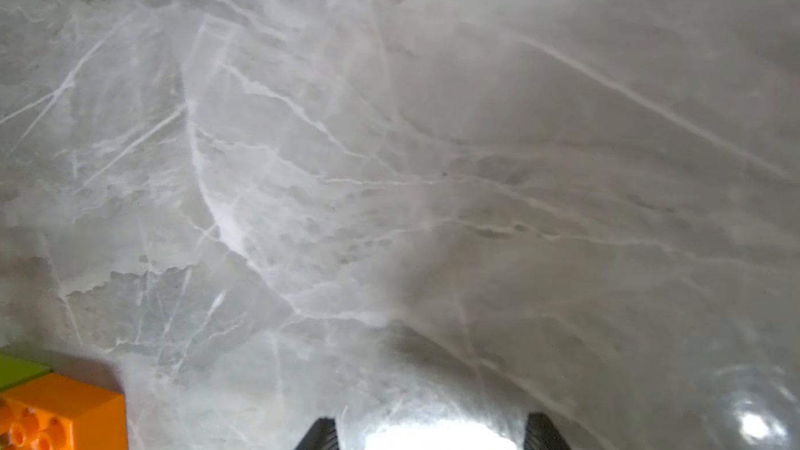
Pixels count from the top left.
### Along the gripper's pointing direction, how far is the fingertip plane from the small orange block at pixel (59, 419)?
3.5 centimeters

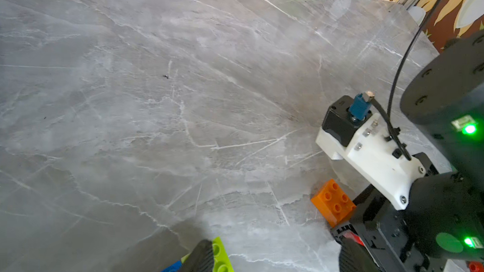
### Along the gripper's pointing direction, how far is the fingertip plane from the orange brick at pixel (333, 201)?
13.4 centimeters

